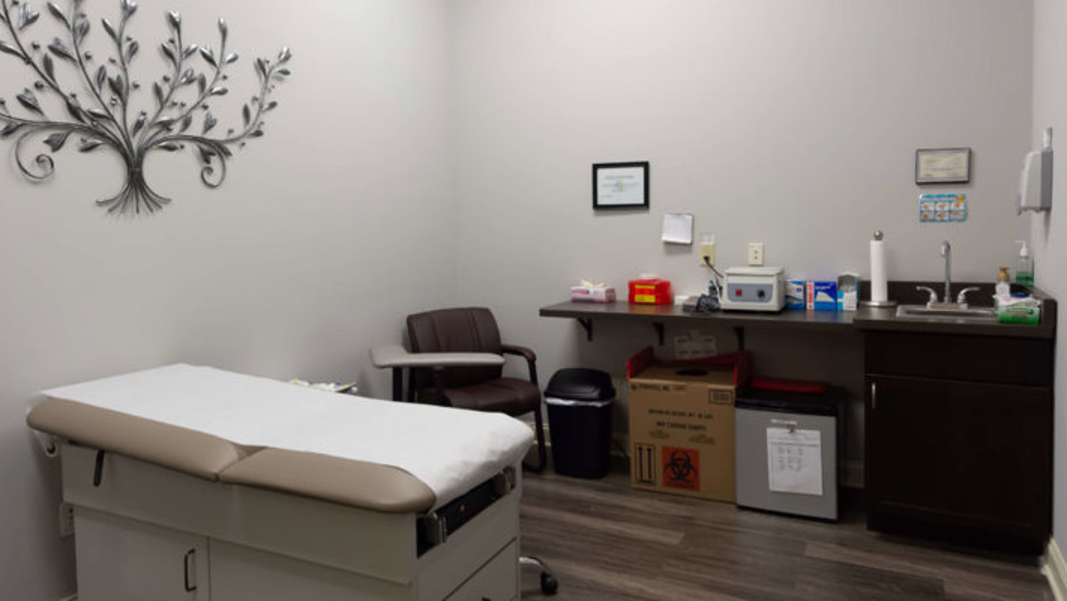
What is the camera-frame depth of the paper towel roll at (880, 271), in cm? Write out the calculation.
Edge pixels: (877, 239), (879, 303)
Physical size across the view ≈ 27.0 cm
Apparent size = sqrt((879 - 877)^2 + (303 - 239)^2) = 64 px
Focal length ≈ 770 px
Distance = focal length * physical size / apparent size = 770 * 27.0 / 64 = 324.8 cm
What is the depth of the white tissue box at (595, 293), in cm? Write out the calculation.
Edge pixels: (570, 293), (615, 294)
Physical size across the view ≈ 22.8 cm
Apparent size = sqrt((615 - 570)^2 + (294 - 293)^2) = 45 px
Distance = focal length * physical size / apparent size = 770 * 22.8 / 45 = 390.1 cm
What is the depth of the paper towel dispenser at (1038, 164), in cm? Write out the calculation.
Edge pixels: (1045, 127), (1042, 213)
Physical size across the view ≈ 29.4 cm
Apparent size = sqrt((1045 - 1042)^2 + (213 - 127)^2) = 86 px
Distance = focal length * physical size / apparent size = 770 * 29.4 / 86 = 263.2 cm
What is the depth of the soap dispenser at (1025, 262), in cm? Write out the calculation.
Edge pixels: (1024, 241), (1024, 286)
Physical size across the view ≈ 17.8 cm
Apparent size = 286 - 241 = 45 px
Distance = focal length * physical size / apparent size = 770 * 17.8 / 45 = 304.6 cm
